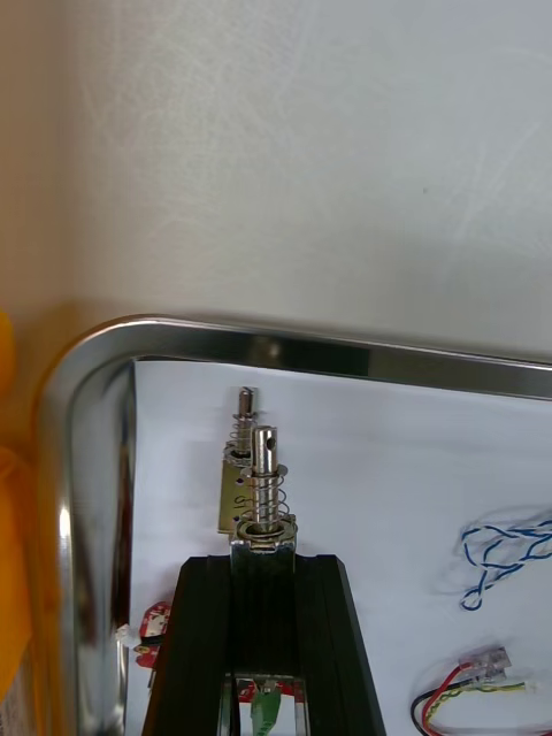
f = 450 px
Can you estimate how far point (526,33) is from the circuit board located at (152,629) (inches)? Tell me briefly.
Taking depth into account, the circuit board located at (152,629) and point (526,33) are 9.7 inches apart.
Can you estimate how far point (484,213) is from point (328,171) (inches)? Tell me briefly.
The direct distance between point (328,171) and point (484,213) works out to 2.1 inches.
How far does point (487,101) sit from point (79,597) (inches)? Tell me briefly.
Point (487,101) lies at a distance from point (79,597) of about 8.6 inches.
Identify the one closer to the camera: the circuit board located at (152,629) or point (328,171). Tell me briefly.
Of the circuit board located at (152,629) and point (328,171), the camera is closer to point (328,171).
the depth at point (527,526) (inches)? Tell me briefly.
From where the picture was taken, point (527,526) is about 7.4 inches away.
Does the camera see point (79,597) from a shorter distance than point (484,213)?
no
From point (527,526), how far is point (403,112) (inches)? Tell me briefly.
A straight line from point (527,526) to point (403,112) would be 6.6 inches long.
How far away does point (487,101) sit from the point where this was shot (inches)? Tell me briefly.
In camera coordinates, point (487,101) has a depth of 5.3 inches.
